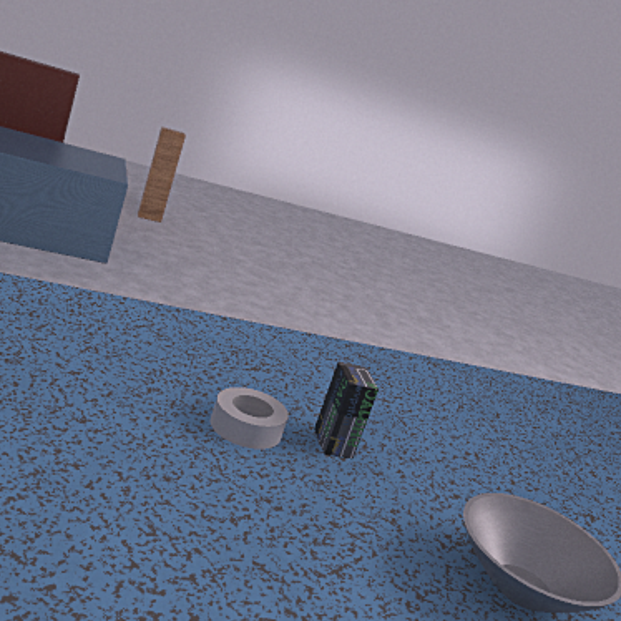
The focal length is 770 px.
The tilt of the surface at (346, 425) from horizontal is 90 degrees.
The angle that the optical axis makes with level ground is 19 degrees.
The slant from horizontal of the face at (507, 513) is 50 degrees.
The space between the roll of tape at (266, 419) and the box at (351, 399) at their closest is 31 mm.
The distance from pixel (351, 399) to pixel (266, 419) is 64 mm.
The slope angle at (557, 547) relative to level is 46 degrees.
